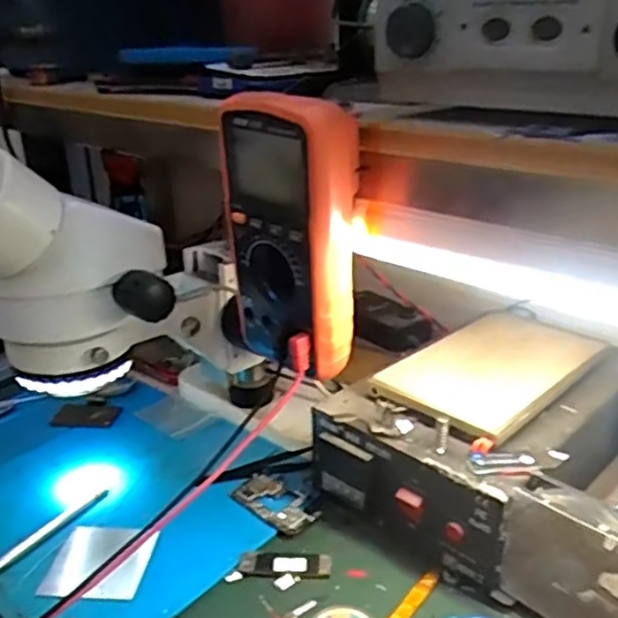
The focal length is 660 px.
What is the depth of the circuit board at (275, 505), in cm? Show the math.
Edge pixels: (247, 480), (307, 526)
Real span ≈ 6.1 cm
Apparent span = √((307 - 247)² + (526 - 480)²) = 76 px
Distance = focal length · real span / apparent span = 660 · 6.1 / 76 = 53.0 cm
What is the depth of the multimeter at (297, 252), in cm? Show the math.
Edge pixels: (313, 97), (313, 377)
Real span ≈ 18.5 cm
Apparent span = 377 - 97 = 280 px
Distance = focal length · real span / apparent span = 660 · 18.5 / 280 = 43.6 cm
